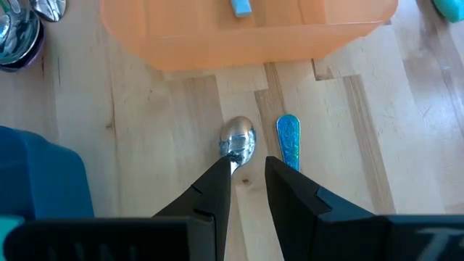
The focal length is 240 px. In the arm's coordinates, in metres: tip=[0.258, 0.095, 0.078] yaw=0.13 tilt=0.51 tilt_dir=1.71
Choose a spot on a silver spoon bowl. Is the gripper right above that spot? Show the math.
Silver spoon bowl: pixel (238, 140)
Where the gripper would land: (244, 168)
Error right in the image ≈ -0.005 m
Error up in the image ≈ 0.023 m
Image right, in the arm's axes = (cos(yaw), sin(yaw)) = (cos(0.13), sin(0.13)) = (0.992, 0.130)
Image up, in the arm's axes = (-sin(yaw), cos(yaw)) = (-0.130, 0.992)
Move = error right × image right + error up × image up = -0.005 × (0.992, 0.130) + 0.023 × (-0.130, 0.992) = (-0.008, 0.022) m
Target = tip + move = (0.258, 0.095) + (-0.008, 0.022) = (0.250, 0.117) m
Length of the move = √((-0.008)² + 0.022²) = 0.023 m
Lined up (within 0.02 m)? 0.023 ≥ 0.02, so no
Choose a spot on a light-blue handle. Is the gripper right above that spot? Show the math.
Light-blue handle: pixel (288, 142)
Where the gripper would land: (244, 168)
Error right in the image ≈ 0.037 m
Error up in the image ≈ 0.021 m
Image right, in the arm's axes = (cos(yaw), sin(yaw)) = (cos(0.13), sin(0.13)) = (0.992, 0.130)
Image up, in the arm's axes = (-sin(yaw), cos(yaw)) = (-0.130, 0.992)
Move = error right × image right + error up × image up = 0.037 × (0.992, 0.130) + 0.021 × (-0.130, 0.992) = (0.034, 0.026) m
Target = tip + move = (0.258, 0.095) + (0.034, 0.026) = (0.292, 0.121) m
Length of the move = √(0.034² + 0.026²) = 0.043 m
Lined up (within 0.02 m)? 0.043 ≥ 0.02, so no
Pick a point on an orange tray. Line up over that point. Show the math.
Orange tray: pixel (181, 43)
Where the gripper would land: (244, 168)
Error right in the image ≈ -0.041 m
Error up in the image ≈ 0.076 m
Image right, in the arm's axes = (cos(yaw), sin(yaw)) = (cos(0.13), sin(0.13)) = (0.992, 0.130)
Image up, in the arm's axes = (-sin(yaw), cos(yaw)) = (-0.130, 0.992)
Move = error right × image right + error up × image up = -0.041 × (0.992, 0.130) + 0.076 × (-0.130, 0.992) = (-0.051, 0.070) m
Target = tip + move = (0.258, 0.095) + (-0.051, 0.070) = (0.207, 0.165) m
Length of the move = √((-0.051)² + 0.070²) = 0.087 m
Lined up to begin with (within 0.02 m)? 0.087 ≥ 0.02, so no
